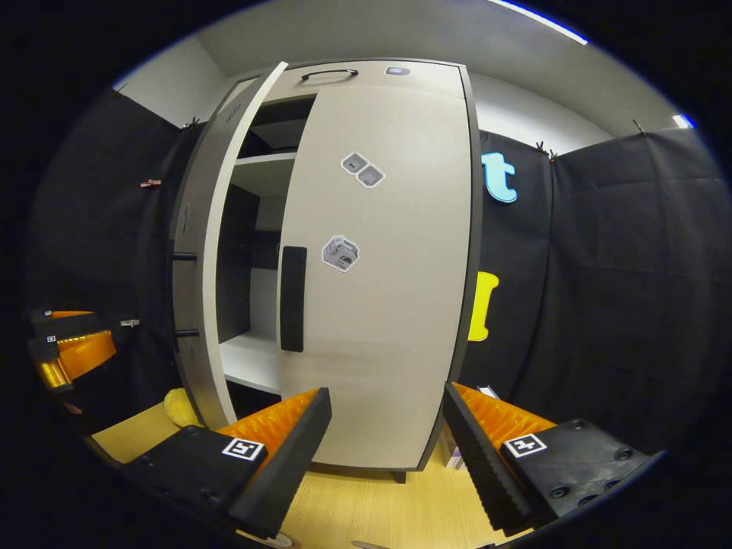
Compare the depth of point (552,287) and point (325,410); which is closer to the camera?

Point (325,410).

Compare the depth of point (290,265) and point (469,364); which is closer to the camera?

Point (290,265).

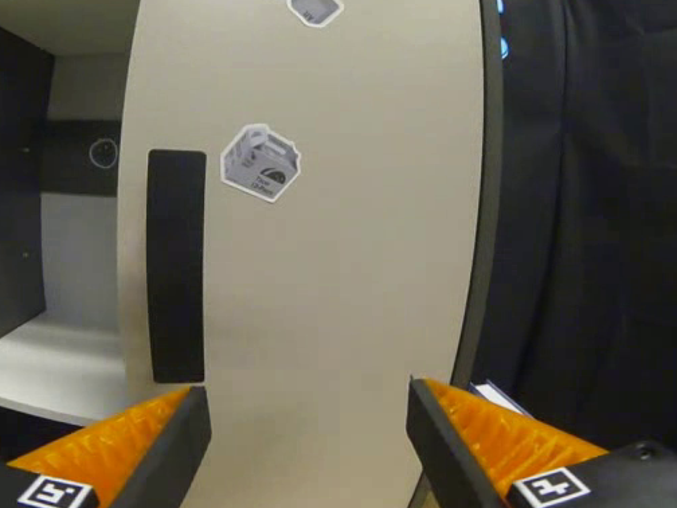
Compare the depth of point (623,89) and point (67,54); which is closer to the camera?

Point (67,54).

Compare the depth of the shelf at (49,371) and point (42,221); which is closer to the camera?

The shelf at (49,371).

